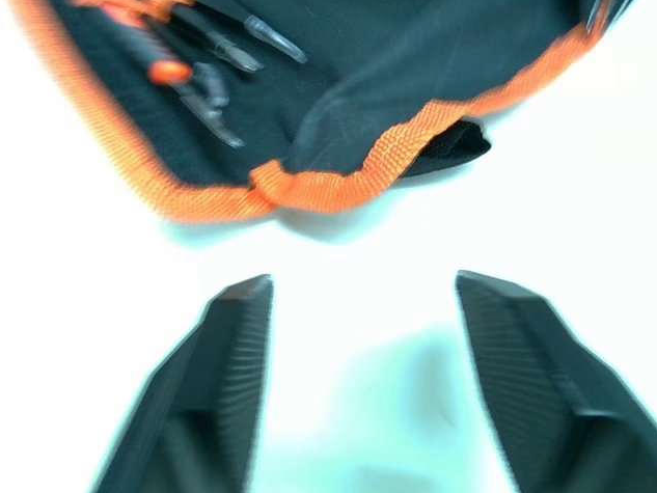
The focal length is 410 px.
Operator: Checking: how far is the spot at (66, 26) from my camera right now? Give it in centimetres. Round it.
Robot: Around 14 cm.
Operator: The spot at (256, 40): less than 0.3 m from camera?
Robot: yes
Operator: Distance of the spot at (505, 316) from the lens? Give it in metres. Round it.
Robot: 0.07 m from the camera.
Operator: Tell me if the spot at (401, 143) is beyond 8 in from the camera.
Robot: no
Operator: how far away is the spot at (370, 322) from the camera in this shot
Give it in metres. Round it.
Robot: About 0.12 m.
